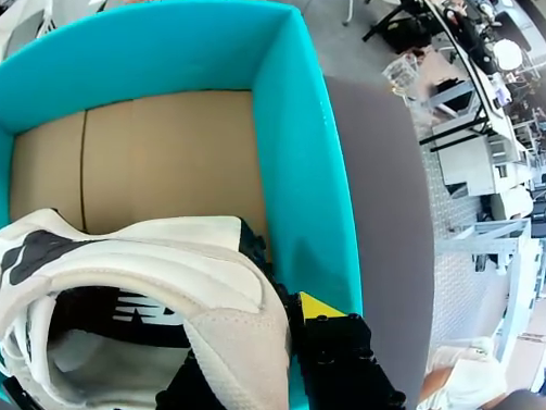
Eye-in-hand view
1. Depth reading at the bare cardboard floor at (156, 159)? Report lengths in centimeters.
21.7
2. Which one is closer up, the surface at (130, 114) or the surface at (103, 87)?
surface at (103, 87)
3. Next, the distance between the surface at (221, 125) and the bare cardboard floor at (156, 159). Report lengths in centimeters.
8.1
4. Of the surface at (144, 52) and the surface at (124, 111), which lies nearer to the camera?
surface at (144, 52)
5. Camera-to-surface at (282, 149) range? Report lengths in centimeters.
19.3
